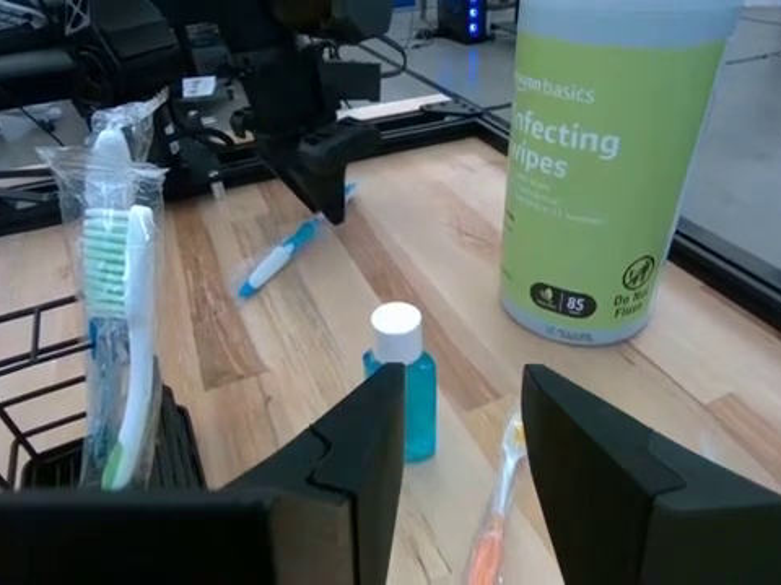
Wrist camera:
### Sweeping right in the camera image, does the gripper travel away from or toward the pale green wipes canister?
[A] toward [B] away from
[A] toward

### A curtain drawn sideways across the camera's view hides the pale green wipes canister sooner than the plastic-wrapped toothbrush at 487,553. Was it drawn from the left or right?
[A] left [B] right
[B] right

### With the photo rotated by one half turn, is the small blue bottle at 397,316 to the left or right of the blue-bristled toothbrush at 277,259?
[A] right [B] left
[B] left

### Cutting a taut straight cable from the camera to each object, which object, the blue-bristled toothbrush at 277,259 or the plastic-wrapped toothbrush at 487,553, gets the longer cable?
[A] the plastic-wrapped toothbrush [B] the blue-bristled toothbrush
[B] the blue-bristled toothbrush

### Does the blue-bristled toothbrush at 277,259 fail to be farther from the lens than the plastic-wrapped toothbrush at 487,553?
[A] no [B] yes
[A] no

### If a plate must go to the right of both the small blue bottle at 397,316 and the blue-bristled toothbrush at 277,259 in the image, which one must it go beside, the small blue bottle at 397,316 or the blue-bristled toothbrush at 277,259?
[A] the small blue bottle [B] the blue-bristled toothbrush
[A] the small blue bottle

